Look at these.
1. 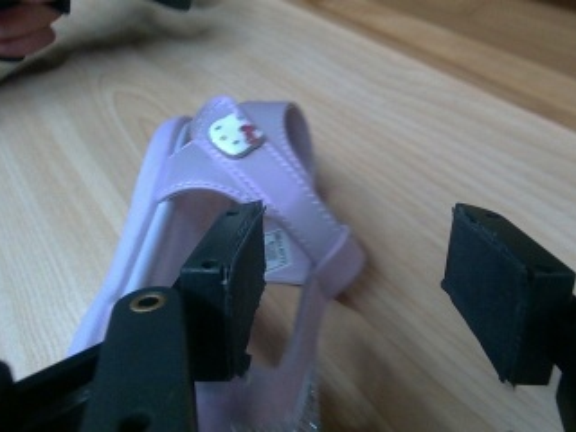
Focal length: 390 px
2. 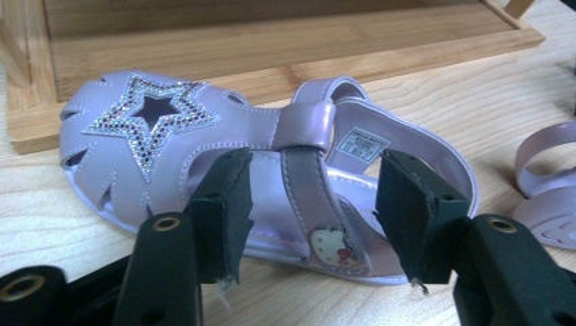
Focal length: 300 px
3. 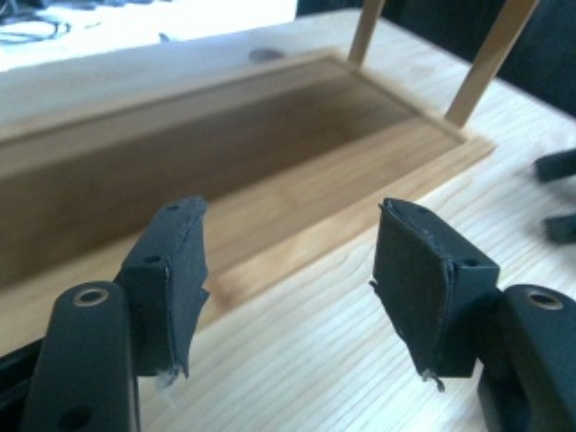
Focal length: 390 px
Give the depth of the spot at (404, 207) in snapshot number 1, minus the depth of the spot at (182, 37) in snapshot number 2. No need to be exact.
-4 centimeters.
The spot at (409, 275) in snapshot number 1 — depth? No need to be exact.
15 centimeters.
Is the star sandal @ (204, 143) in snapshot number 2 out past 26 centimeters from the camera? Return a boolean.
False
